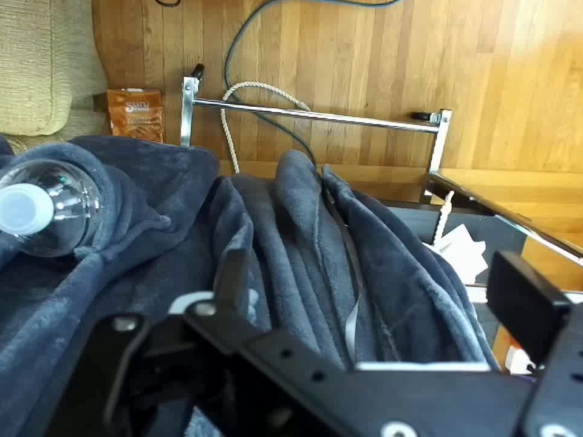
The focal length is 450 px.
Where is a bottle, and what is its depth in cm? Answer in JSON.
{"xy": [43, 207], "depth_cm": 25.2}
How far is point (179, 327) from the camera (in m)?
0.113
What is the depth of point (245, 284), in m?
0.139
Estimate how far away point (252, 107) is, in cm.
117.2
